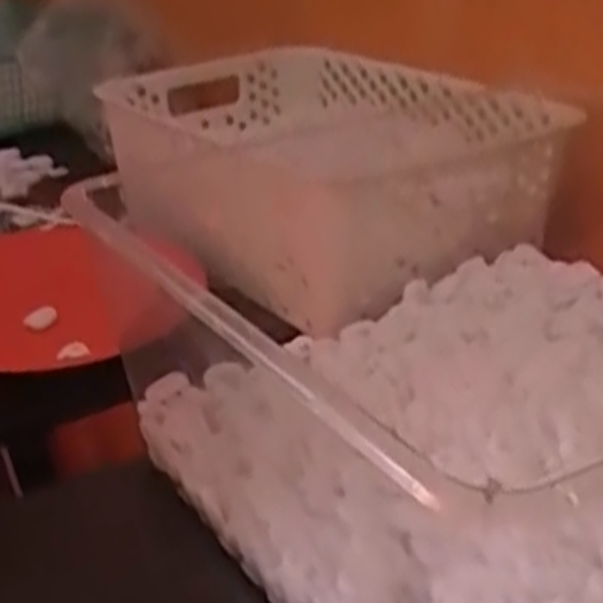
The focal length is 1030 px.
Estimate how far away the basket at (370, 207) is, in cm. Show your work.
Endpoints: (95, 93), (553, 195)
Physical size ≈ 33.6 cm
Apparent size = sqrt((553 - 95)^2 + (195 - 93)^2) = 469 px
Distance = focal length * physical size / apparent size = 1030 * 33.6 / 469 = 73.8 cm
